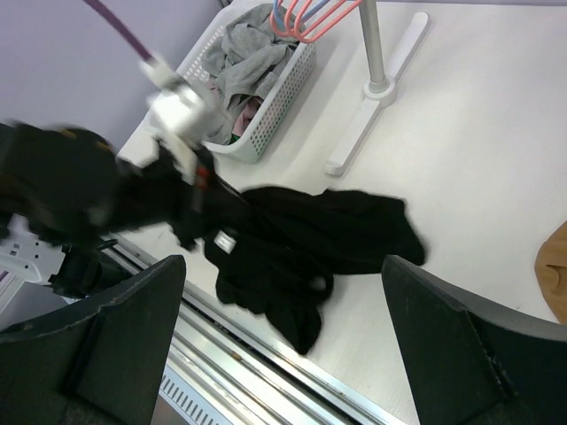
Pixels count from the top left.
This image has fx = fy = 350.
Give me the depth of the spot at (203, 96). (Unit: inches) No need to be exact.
10 in from the camera.
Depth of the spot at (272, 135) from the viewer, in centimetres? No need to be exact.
The camera is 67 cm from the spot at (272, 135).
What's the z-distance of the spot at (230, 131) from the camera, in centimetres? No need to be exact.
Estimated at 62 cm.
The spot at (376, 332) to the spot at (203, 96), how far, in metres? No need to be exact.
approx 0.37 m
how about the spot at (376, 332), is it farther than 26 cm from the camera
Yes.
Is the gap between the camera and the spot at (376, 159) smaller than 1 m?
Yes.
